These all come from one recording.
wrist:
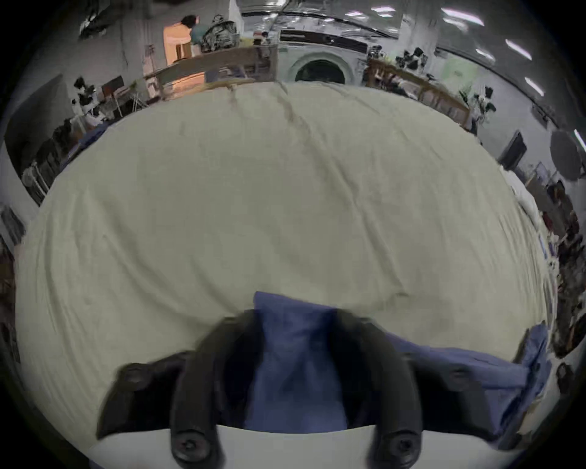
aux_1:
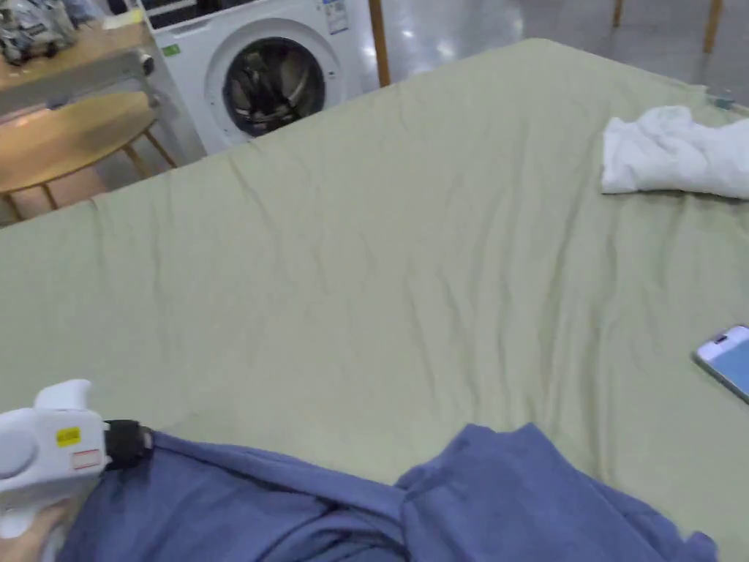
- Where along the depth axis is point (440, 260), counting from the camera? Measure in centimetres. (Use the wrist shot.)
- It's 12.4 centimetres away.
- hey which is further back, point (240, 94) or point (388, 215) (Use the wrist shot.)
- Point (240, 94) is the more distant one.
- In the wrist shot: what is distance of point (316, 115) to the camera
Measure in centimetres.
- It's about 25.1 centimetres away.
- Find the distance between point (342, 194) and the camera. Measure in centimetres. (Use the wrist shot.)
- It's about 15.3 centimetres away.
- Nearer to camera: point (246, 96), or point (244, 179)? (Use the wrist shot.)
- Point (244, 179), I think.
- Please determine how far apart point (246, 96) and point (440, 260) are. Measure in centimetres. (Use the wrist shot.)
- Just about 47.2 centimetres.
